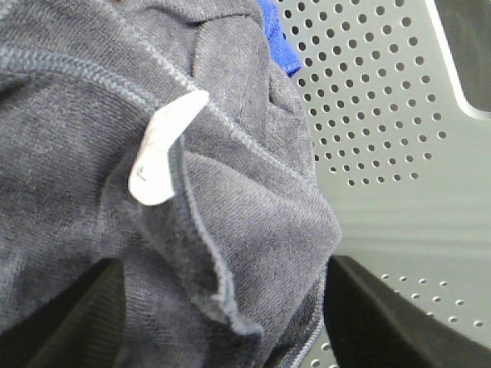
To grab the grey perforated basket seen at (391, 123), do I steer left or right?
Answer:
Right
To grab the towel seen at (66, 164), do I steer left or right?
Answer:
Left
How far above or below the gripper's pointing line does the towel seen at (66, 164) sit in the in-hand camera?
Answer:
2.9 cm up
